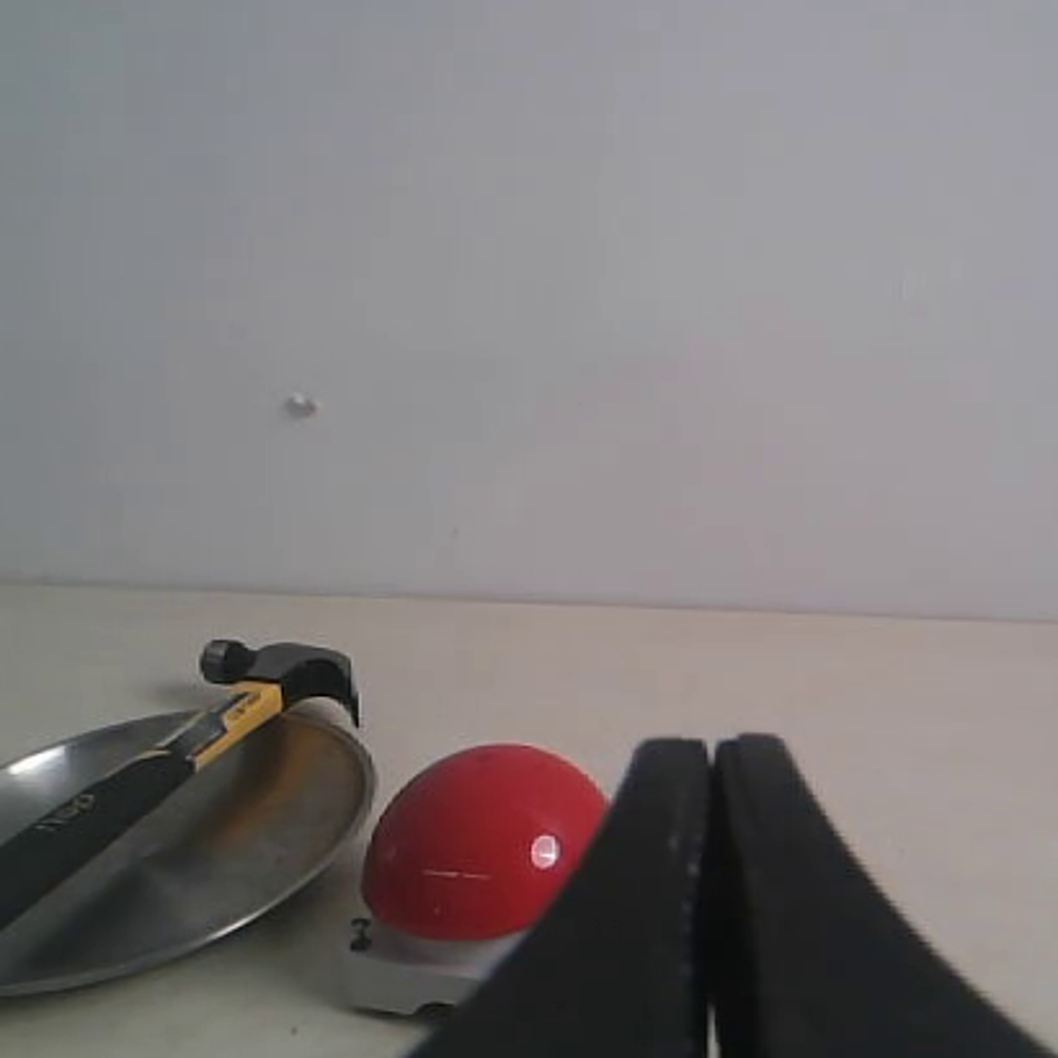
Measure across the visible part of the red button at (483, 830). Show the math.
Real size ≈ 7.3 cm
Edges: (431, 937), (526, 746)
Size in pixels = sqrt((526 - 431)^2 + (937 - 746)^2) = 213 px
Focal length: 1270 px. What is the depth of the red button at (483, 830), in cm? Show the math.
Distance from the camera = focal length * real size / size in pixels = 1270 * 7.3 / 213 = 43.5 cm
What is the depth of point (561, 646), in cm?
70.4
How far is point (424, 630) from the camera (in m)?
0.741
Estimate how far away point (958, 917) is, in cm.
46.0
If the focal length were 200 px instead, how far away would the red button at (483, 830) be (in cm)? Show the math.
Distance from the camera = focal length * real size / size in pixels = 200 * 7.3 / 213 = 6.9 cm
